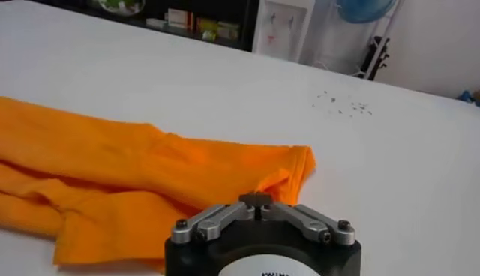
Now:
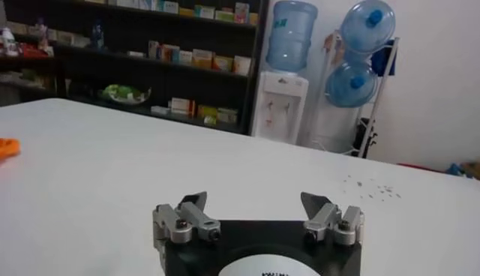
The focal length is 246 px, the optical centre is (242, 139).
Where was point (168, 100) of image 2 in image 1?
[164, 11]
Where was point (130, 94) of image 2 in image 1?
[121, 3]
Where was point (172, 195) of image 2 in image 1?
[132, 101]
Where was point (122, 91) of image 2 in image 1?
[114, 0]
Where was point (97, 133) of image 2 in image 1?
[66, 39]
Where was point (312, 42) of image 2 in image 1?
out of view
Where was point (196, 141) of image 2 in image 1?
[171, 51]
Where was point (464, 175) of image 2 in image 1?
[472, 102]
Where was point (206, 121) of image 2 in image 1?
[205, 36]
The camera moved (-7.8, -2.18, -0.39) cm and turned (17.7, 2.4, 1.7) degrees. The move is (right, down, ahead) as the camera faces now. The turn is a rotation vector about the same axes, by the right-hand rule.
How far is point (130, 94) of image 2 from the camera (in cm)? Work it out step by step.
In image 1: (121, 3)
Lens distortion: small
Corrected for the turn = (121, 3) rotated by (-17.7, -2.4, -1.7) degrees = (119, 92)
Disparity in x = 119 - 130 = -11 px
Pixels from centre = 119 - 242 = -123 px
Depth = (focal length · move right - pixels from centre · move ahead) / disparity = (246 · (-7.8) - (-123) · (-0.39)) / (-11) = (-1918.8 - 47.97) / (-11) = -1966.77 / (-11) = 178.8 cm
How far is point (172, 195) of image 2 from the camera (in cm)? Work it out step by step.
In image 1: (132, 101)
Lens distortion: small
Corrected for the turn = (132, 101) rotated by (-17.7, -2.4, -1.7) degrees = (119, 181)
Disparity in x = 119 - 172 = -53 px
Pixels from centre = 119 - 242 = -123 px
Depth = (focal length · move right - pixels from centre · move ahead) / disparity = (246 · (-7.8) - (-123) · (-0.39)) / (-53) = (-1918.8 - 47.97) / (-53) = -1966.77 / (-53) = 37.1 cm
